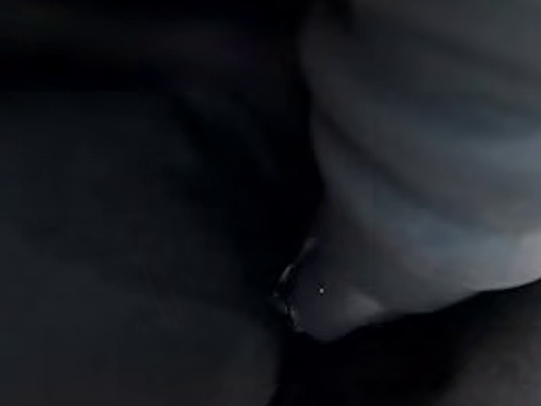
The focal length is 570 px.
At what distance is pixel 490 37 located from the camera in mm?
67

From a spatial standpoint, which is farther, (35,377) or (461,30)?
(35,377)

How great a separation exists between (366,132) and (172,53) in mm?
40

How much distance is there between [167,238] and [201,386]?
0.027m

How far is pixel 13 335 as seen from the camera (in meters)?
0.094

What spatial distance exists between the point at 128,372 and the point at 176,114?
47 mm

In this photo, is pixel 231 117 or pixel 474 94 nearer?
pixel 474 94

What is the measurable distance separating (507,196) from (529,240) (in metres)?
0.012

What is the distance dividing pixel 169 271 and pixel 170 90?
0.032m

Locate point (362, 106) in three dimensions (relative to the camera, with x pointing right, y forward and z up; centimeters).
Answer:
(1.2, 8.1, 1.2)

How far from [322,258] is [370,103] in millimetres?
32

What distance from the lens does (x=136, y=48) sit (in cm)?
10.5

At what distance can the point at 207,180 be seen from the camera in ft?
0.351

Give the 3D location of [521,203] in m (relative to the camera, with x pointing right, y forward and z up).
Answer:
(0.034, 0.081, 0.000)

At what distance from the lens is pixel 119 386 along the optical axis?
96 mm

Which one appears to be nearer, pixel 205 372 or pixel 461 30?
pixel 461 30

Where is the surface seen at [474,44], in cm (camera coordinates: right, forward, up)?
(2.2, 6.9, 1.7)

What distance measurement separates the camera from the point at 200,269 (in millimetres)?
102

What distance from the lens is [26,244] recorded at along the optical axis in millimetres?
97

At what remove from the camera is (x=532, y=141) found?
0.076m

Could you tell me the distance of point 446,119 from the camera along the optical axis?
7.7 centimetres
